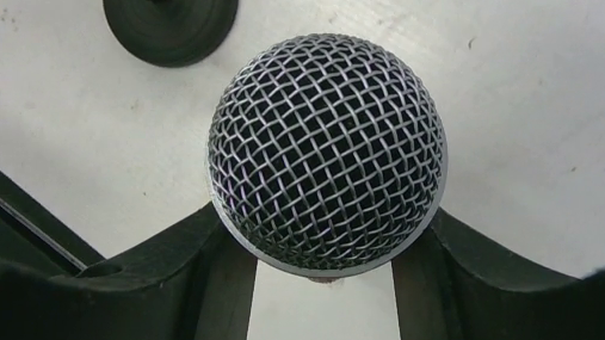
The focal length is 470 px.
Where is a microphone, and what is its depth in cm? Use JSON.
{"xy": [327, 152], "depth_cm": 8.9}
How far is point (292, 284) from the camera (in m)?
0.37
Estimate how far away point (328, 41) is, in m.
0.10
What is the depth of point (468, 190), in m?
0.34
